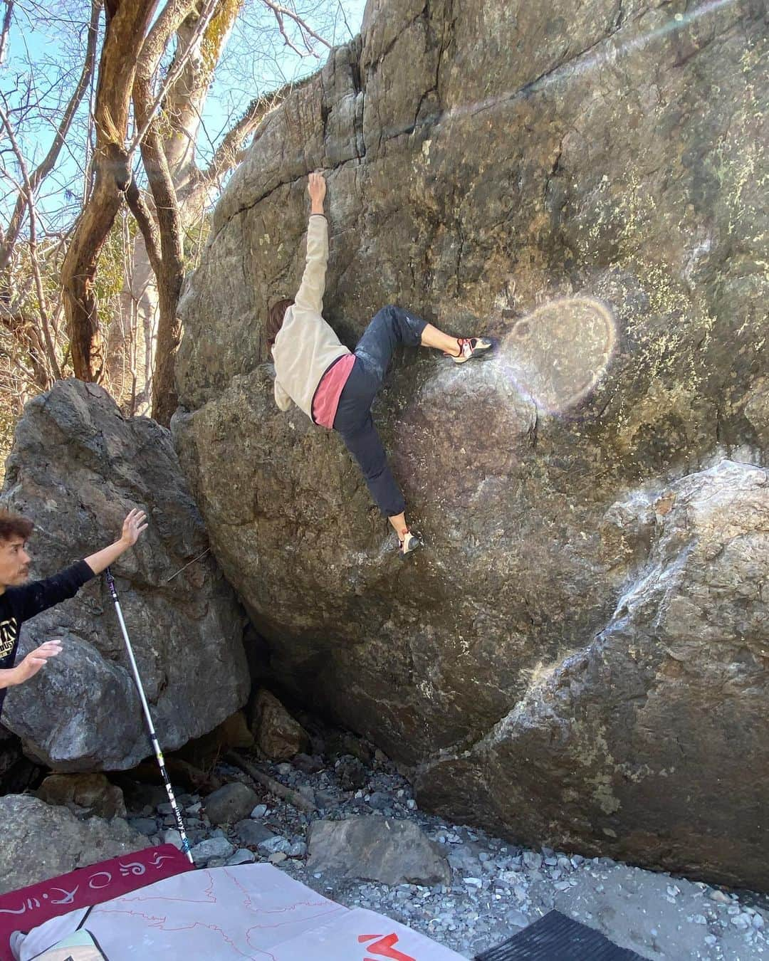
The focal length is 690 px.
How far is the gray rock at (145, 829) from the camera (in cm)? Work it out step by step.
Opposite edges: (130, 824), (156, 824)
Real size: about 16.1 cm
Size in pixels = 156 - 130 = 26 px
Distance = focal length * real size / size in pixels = 690 * 16.1 / 26 = 427.3 cm
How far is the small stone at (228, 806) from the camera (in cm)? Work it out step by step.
Opposite edges: (204, 802), (258, 802)
Real size: about 35.4 cm
Size in pixels = 258 - 204 = 54 px
Distance = focal length * real size / size in pixels = 690 * 35.4 / 54 = 452.3 cm
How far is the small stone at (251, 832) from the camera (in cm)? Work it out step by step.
Opposite edges: (234, 832), (272, 832)
Real size: about 23.2 cm
Size in pixels = 272 - 234 = 38 px
Distance = focal length * real size / size in pixels = 690 * 23.2 / 38 = 421.3 cm
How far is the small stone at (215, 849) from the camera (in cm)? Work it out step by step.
Opposite edges: (192, 856), (232, 845)
Real size: about 23.8 cm
Size in pixels = sqrt((232 - 192)^2 + (856 - 845)^2) = 41 px
Distance = focal length * real size / size in pixels = 690 * 23.8 / 41 = 400.5 cm
